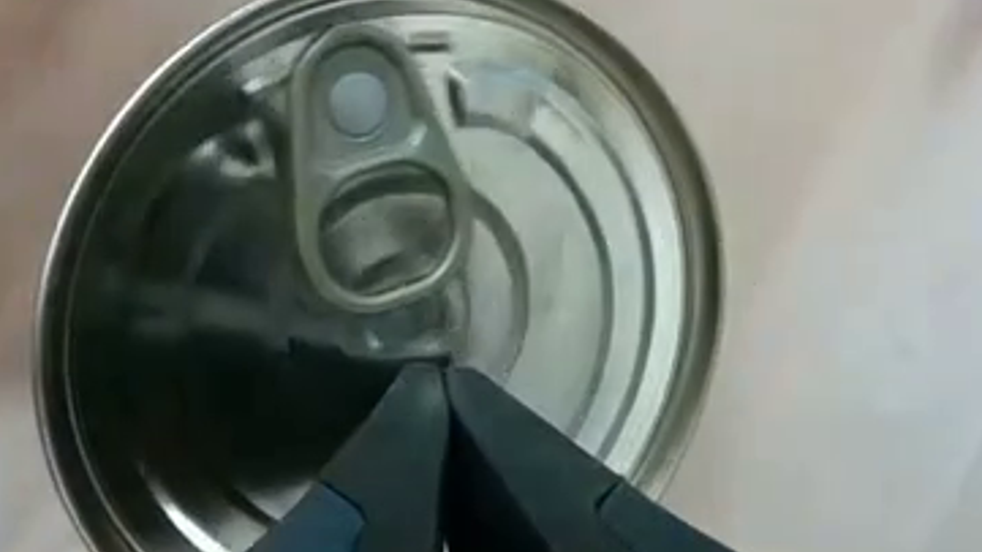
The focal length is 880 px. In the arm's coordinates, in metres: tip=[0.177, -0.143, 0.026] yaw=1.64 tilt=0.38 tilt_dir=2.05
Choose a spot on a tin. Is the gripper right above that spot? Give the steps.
Tin: pixel (374, 308)
Spot straight below the gripper: (366, 346)
Gap right in the image ~ 0.000 m
Gap up in the image ~ 0.007 m
Image right, in the arm's axes = (cos(yaw), sin(yaw)) = (cos(1.64), sin(1.64)) = (-0.069, 0.998)
Image up, in the arm's axes = (-sin(yaw), cos(yaw)) = (-0.998, -0.069)
Move = gap right * image right + gap up * image up = 0.000 * (-0.069, 0.998) + 0.007 * (-0.998, -0.069) = (-0.007, 0.000) m
Goal = tip + move = (0.177, -0.143) + (-0.007, 0.000) = (0.170, -0.143) m
Length of the move = sqrt((-0.007)**2 + 0.000**2) = 0.007 m
Lined up (within 0.02 m)? 0.007 < 0.02, so yes
